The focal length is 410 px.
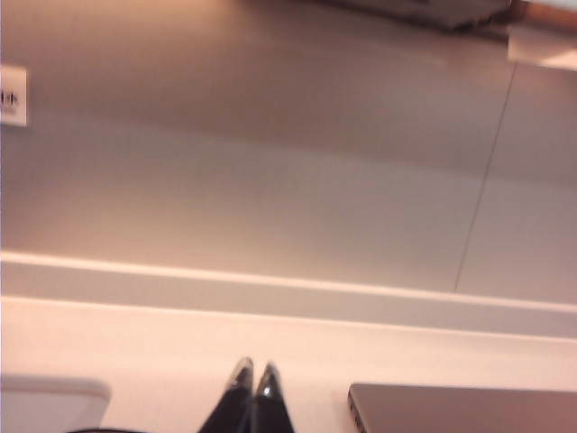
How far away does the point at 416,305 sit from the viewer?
600mm

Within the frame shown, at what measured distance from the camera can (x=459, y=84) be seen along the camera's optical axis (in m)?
0.536

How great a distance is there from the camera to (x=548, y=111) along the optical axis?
564mm

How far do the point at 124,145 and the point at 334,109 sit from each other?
10.36 inches

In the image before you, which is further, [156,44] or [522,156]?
[522,156]

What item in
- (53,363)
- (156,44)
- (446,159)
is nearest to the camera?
(53,363)

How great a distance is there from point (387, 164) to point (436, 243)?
0.465 feet

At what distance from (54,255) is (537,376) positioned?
2.092ft

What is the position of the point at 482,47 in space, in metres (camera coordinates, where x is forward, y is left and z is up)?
(0.527, -0.239, 0.218)

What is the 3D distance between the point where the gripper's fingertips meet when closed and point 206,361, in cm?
38.7

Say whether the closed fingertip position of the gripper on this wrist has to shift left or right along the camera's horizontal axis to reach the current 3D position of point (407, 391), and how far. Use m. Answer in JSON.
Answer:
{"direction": "right", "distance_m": 0.123}

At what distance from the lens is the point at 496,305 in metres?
0.619

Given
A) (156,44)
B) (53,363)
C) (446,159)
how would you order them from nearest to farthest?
1. (53,363)
2. (156,44)
3. (446,159)

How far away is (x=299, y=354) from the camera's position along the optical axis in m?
0.492

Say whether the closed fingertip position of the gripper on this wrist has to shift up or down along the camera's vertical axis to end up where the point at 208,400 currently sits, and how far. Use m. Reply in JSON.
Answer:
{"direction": "down", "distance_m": 0.138}

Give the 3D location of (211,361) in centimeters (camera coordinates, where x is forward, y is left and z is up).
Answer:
(45.4, 9.4, -15.9)

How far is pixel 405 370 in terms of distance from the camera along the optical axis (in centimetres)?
49.6

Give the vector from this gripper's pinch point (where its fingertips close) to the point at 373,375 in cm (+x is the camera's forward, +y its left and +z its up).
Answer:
(38.1, -9.9, -14.5)

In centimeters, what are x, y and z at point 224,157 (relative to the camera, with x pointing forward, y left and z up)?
(51.9, 9.0, 7.6)

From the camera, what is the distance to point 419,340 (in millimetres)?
573

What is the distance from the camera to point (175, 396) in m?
0.394

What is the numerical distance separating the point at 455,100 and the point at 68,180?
50.0 cm

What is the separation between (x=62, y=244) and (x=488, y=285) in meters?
0.601

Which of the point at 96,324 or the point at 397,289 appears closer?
the point at 96,324

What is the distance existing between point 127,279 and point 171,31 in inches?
12.11

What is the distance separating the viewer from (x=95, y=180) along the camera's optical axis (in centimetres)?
50.5
